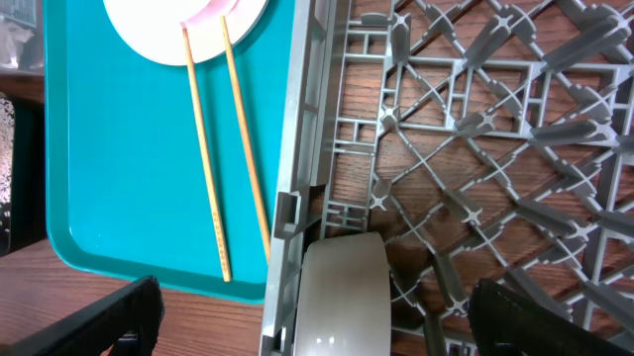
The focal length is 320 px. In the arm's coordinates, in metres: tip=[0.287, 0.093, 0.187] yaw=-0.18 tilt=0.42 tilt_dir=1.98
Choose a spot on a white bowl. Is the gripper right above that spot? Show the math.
White bowl: at (342, 296)
Going straight down, the gripper lands at: (367, 201)
Error right in the image ≈ -0.003 m
Error up in the image ≈ -0.034 m
Image right, in the arm's axes = (cos(yaw), sin(yaw)) = (cos(-0.18), sin(-0.18)) = (0.984, -0.179)
Image up, in the arm's axes = (-sin(yaw), cos(yaw)) = (0.179, 0.984)
Move = error right * image right + error up * image up = -0.003 * (0.984, -0.179) + (-0.034) * (0.179, 0.984) = (-0.009, -0.033) m
Goal = tip + move = (0.287, 0.093) + (-0.009, -0.033) = (0.278, 0.060) m
Length of the move = sqrt((-0.009)^2 + (-0.033)^2) = 0.034 m
Lined up (within 0.02 m)? 0.034 >= 0.02, so no
